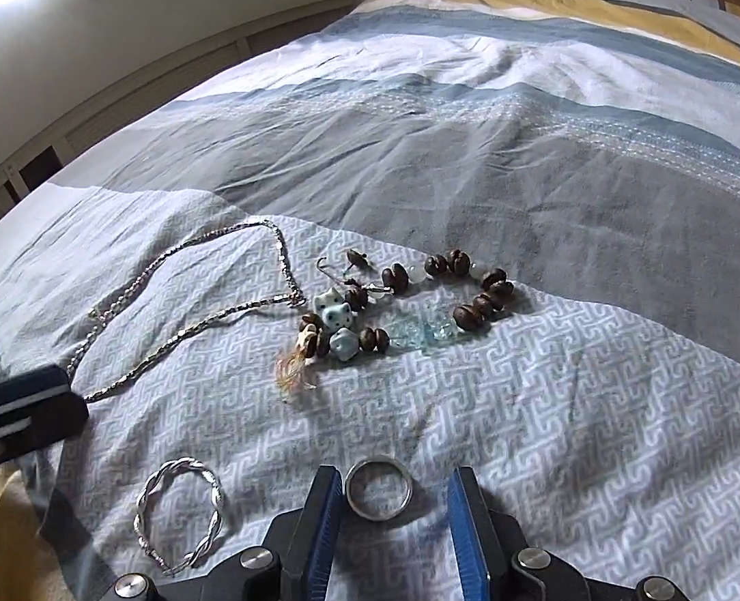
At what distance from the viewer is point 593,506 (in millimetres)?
95

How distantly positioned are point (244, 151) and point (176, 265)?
15.0 centimetres

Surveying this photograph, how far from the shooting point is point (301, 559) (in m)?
0.071

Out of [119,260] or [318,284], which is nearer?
[318,284]

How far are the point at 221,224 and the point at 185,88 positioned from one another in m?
1.342

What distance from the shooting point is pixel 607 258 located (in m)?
0.161

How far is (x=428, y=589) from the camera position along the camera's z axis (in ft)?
0.293

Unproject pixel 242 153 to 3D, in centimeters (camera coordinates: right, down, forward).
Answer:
(-10.5, -12.5, 32.5)

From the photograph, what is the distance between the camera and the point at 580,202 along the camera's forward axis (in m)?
0.192

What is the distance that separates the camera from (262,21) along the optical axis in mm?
1355

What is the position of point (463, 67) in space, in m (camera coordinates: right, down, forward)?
(0.102, -0.279, 0.432)

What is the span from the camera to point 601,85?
34.5cm

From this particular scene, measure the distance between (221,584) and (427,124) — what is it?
0.305 metres

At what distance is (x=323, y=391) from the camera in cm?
14.1

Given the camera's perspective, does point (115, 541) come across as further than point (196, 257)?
No

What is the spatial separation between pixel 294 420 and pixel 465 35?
2.426 feet

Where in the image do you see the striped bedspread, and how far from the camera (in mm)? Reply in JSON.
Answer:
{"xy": [624, 397], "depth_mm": 116}

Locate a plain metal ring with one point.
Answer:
(378, 488)

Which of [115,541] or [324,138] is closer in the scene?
[115,541]

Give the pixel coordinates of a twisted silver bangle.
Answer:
[180, 523]
